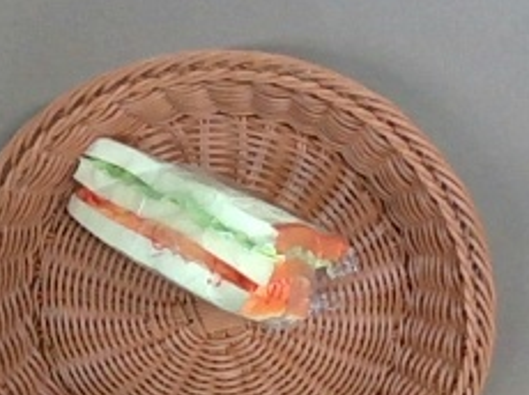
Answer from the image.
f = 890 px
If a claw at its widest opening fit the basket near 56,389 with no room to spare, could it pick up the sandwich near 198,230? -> yes
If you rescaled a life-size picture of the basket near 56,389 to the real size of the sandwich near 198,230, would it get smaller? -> yes
